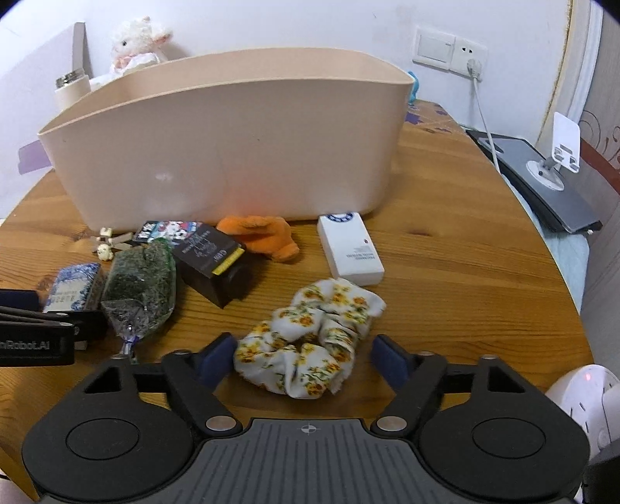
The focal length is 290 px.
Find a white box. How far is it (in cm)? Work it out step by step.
Location: (349, 251)
Edge pixels: (326, 257), (371, 242)
Apparent span = sqrt((371 - 326)^2 + (257 - 242)^2) = 47 px
Physical span: about 3.4 cm
Depth = focal length * physical span / apparent span = 290 * 3.4 / 47 = 21.0 cm
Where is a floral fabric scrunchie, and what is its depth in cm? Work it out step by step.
Location: (332, 314)
Edge pixels: (272, 316), (354, 359)
Apparent span = sqrt((354 - 272)^2 + (359 - 316)^2) = 93 px
Physical span: about 4.8 cm
Depth = focal length * physical span / apparent span = 290 * 4.8 / 93 = 15.0 cm
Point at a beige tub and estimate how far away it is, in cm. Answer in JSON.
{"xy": [291, 133], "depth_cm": 15.8}
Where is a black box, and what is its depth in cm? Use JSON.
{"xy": [212, 263], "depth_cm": 16.1}
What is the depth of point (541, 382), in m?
0.14
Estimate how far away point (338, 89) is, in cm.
13.7
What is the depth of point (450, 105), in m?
0.53
